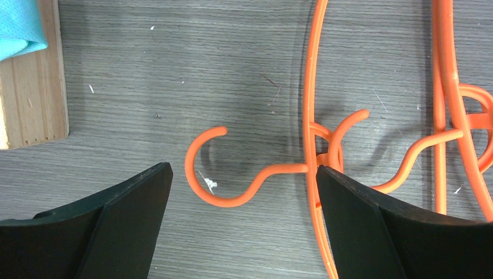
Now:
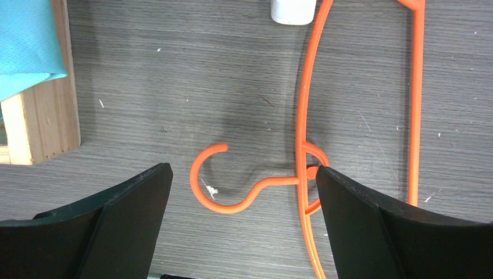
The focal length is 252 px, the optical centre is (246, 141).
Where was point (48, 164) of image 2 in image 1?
[34, 156]
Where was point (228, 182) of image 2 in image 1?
[229, 173]
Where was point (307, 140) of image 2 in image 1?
[316, 122]
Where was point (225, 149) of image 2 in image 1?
[224, 132]
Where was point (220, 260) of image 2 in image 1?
[220, 265]
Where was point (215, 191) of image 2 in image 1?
[215, 184]
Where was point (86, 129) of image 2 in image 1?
[75, 117]
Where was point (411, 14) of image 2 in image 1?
out of view
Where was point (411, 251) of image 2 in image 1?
on the gripper
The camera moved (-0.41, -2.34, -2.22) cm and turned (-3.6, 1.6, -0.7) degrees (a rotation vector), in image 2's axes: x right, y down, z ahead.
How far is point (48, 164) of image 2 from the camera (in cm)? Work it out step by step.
Same point in image 1: (34, 156)
Lens distortion: small
Without the rotation = (34, 156) rotated by (3.6, -1.6, 0.7) degrees = (22, 138)
Disparity in x = 22 − 48 = -26 px
Pixels from centre = 22 − 246 = -224 px
Depth = (focal length × move right − pixels from centre × move ahead) ÷ disparity = (252 × (-0.41) − (-224) × (-2.22)) ÷ (-26) = (-103.32 − 497.28) ÷ (-26) = -600.6 ÷ (-26) = 23.1 cm
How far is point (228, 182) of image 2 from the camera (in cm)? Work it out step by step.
Same point in image 1: (229, 173)
Lens distortion: small
Without the rotation = (229, 173) rotated by (3.6, -1.6, 0.7) degrees = (222, 157)
Disparity in y = 157 − 182 = -25 px
Pixels from centre = 157 − 141 = 16 px
Depth = (focal length × move down − pixels from centre × move ahead) ÷ disparity = (252 × (-2.34) − 16 × (-2.22)) ÷ (-25) = (-589.68 − (-35.52)) ÷ (-25) = -554.16 ÷ (-25) = 22.2 cm
